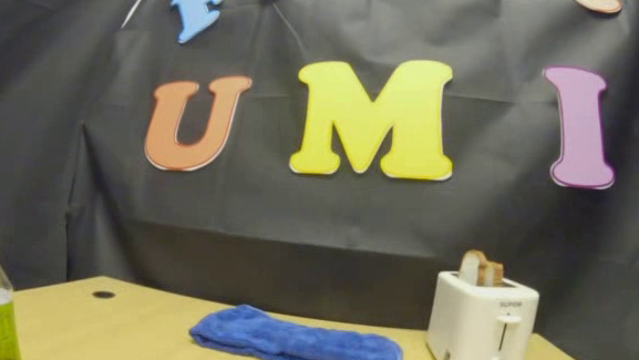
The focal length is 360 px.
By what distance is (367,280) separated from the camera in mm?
692

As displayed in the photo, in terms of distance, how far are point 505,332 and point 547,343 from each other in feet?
0.93

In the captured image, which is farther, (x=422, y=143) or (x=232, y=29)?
(x=232, y=29)

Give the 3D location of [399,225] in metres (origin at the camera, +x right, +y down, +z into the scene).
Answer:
(0.161, 0.102, 0.695)

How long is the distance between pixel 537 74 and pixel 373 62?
384mm

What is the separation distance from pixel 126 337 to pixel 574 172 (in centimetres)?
90.6

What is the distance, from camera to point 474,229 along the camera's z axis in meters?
0.64

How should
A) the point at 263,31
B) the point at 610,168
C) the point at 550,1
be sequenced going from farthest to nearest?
the point at 263,31, the point at 550,1, the point at 610,168

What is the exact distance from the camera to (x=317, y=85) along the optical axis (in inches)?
32.69

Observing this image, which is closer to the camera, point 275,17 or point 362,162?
point 362,162

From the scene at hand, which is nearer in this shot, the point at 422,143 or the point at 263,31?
the point at 422,143

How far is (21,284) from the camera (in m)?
0.75

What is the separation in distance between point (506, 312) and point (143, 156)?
0.99 metres

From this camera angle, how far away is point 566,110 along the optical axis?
0.59 metres

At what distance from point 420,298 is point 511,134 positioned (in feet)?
1.40

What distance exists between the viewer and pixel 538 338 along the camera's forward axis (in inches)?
22.40

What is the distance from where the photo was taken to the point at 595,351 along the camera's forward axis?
48.6 cm

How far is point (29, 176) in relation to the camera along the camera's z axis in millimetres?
820

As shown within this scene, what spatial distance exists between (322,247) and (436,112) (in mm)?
409

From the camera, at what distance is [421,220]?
2.238 feet

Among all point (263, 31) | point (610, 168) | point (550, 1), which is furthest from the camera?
point (263, 31)

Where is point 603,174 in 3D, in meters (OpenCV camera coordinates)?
(0.564, -0.037, 0.538)

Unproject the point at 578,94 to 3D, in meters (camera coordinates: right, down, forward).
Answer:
(0.543, -0.228, 0.579)
